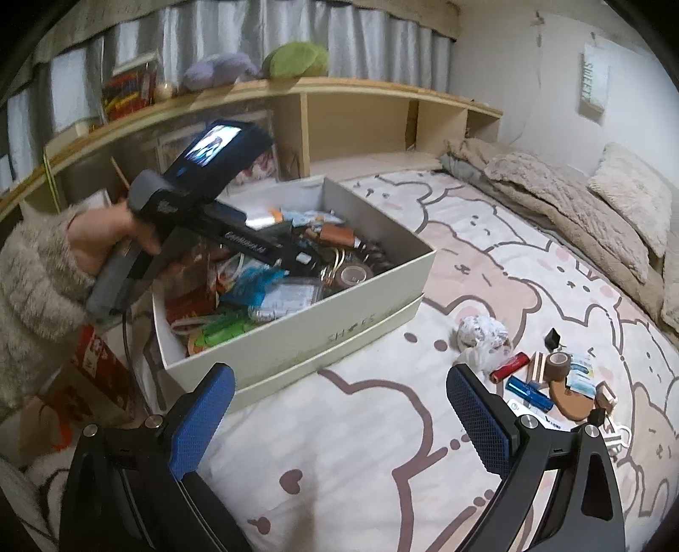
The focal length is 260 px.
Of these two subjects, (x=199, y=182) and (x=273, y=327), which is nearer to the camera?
(x=199, y=182)

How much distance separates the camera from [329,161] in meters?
0.83

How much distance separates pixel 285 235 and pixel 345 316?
0.17 meters

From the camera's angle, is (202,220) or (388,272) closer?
(202,220)

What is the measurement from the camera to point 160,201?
0.470 feet

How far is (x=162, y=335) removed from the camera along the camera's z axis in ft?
0.64

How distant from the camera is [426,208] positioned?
62.9cm

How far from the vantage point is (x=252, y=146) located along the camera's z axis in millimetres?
178

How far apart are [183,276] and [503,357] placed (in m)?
0.41

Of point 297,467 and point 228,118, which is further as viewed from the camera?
point 228,118

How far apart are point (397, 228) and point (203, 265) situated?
0.25 m

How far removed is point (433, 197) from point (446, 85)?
0.93m

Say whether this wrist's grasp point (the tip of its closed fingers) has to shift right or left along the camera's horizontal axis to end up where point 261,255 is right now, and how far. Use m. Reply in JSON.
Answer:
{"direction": "left", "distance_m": 0.069}

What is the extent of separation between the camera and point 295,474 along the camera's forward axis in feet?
0.68

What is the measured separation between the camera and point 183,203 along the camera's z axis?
0.16 metres

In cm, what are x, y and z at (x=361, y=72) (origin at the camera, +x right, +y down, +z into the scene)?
(7.4, -85.4, 75.0)

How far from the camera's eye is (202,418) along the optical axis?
0.256 ft

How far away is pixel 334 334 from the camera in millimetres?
271

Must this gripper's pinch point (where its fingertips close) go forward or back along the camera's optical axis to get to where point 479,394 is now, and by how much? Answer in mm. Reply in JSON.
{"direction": "back", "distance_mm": 45}

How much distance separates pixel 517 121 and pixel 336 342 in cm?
131.5

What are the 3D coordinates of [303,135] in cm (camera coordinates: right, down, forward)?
(-9.2, -36.7, 53.1)

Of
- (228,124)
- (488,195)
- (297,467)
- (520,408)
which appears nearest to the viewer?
(228,124)

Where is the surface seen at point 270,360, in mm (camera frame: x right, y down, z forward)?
(-67, 64, 234)

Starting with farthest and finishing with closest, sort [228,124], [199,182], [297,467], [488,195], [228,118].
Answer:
[488,195], [228,118], [297,467], [228,124], [199,182]

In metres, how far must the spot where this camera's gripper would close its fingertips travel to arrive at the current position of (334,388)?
0.17

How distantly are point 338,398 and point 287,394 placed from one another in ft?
0.18

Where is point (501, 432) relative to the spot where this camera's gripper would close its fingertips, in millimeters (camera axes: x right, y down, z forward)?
(51, 9, -64)
